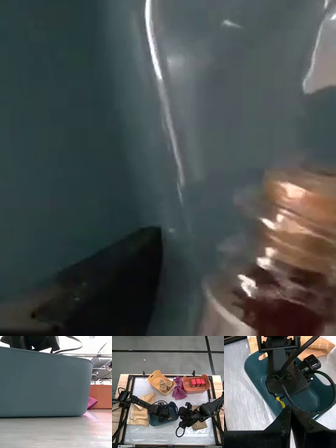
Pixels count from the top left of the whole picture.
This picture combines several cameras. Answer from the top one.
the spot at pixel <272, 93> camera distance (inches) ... 4
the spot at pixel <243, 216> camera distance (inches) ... 4
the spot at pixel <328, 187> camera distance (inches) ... 3
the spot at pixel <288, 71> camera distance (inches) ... 4
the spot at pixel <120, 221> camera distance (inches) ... 5
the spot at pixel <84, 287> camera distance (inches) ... 3
